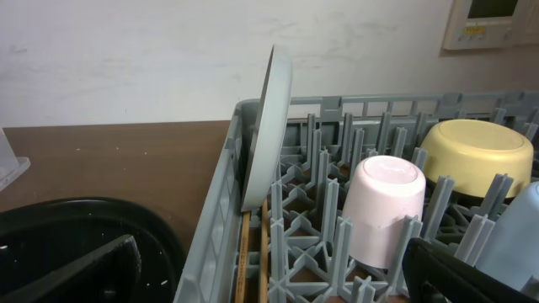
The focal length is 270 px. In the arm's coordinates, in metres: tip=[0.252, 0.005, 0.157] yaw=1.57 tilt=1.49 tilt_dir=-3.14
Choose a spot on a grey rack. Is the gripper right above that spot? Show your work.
Grey rack: pixel (219, 236)
Spot straight below the gripper: below the picture
Offset right in the picture ≈ -0.045 m
Offset up in the picture ≈ 0.097 m
Picture right, in the arm's axes = (cos(yaw), sin(yaw)) = (cos(1.57), sin(1.57)) = (0.001, 1.000)
Picture up, in the arm's axes = (-sin(yaw), cos(yaw)) = (-1.000, 0.001)
Move = offset right × picture right + offset up × picture up = -0.045 × (0.001, 1.000) + 0.097 × (-1.000, 0.001) = (-0.097, -0.045) m
Target = tip + move = (0.252, 0.005) + (-0.097, -0.045) = (0.155, -0.040) m
Length of the move = √((-0.097)² + (-0.045)²) = 0.107 m
Lined up (within 0.02 m)? 0.107 ≥ 0.02, so no
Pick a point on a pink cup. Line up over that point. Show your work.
Pink cup: pixel (383, 211)
Spot straight below the gripper: below the picture
Offset right in the picture ≈ 0.090 m
Offset up in the picture ≈ 0.104 m
Picture right, in the arm's axes = (cos(yaw), sin(yaw)) = (cos(1.57), sin(1.57)) = (0.001, 1.000)
Picture up, in the arm's axes = (-sin(yaw), cos(yaw)) = (-1.000, 0.001)
Move = offset right × picture right + offset up × picture up = 0.090 × (0.001, 1.000) + 0.104 × (-1.000, 0.001) = (-0.104, 0.090) m
Target = tip + move = (0.252, 0.005) + (-0.104, 0.090) = (0.148, 0.095) m
Length of the move = √((-0.104)² + 0.090²) = 0.138 m
Lined up before moving (within 0.02 m)? 0.138 ≥ 0.02, so no
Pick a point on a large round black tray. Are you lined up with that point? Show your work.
Large round black tray: pixel (76, 236)
Spot straight below the gripper: below the picture
Offset right in the picture ≈ -0.242 m
Offset up in the picture ≈ 0.169 m
Picture right, in the arm's axes = (cos(yaw), sin(yaw)) = (cos(1.57), sin(1.57)) = (0.001, 1.000)
Picture up, in the arm's axes = (-sin(yaw), cos(yaw)) = (-1.000, 0.001)
Move = offset right × picture right + offset up × picture up = -0.242 × (0.001, 1.000) + 0.169 × (-1.000, 0.001) = (-0.169, -0.242) m
Target = tip + move = (0.252, 0.005) + (-0.169, -0.242) = (0.083, -0.237) m
Length of the move = √((-0.169)² + (-0.242)²) = 0.295 m
Lined up (within 0.02 m)? 0.295 ≥ 0.02, so no
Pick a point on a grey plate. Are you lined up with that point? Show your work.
Grey plate: pixel (268, 127)
Spot straight below the gripper: below the picture
Offset right in the picture ≈ -0.001 m
Offset up in the picture ≈ 0.139 m
Picture right, in the arm's axes = (cos(yaw), sin(yaw)) = (cos(1.57), sin(1.57)) = (0.001, 1.000)
Picture up, in the arm's axes = (-sin(yaw), cos(yaw)) = (-1.000, 0.001)
Move = offset right × picture right + offset up × picture up = -0.001 × (0.001, 1.000) + 0.139 × (-1.000, 0.001) = (-0.139, -0.001) m
Target = tip + move = (0.252, 0.005) + (-0.139, -0.001) = (0.113, 0.004) m
Length of the move = √((-0.139)² + (-0.001)²) = 0.139 m
Lined up (within 0.02 m)? 0.139 ≥ 0.02, so no
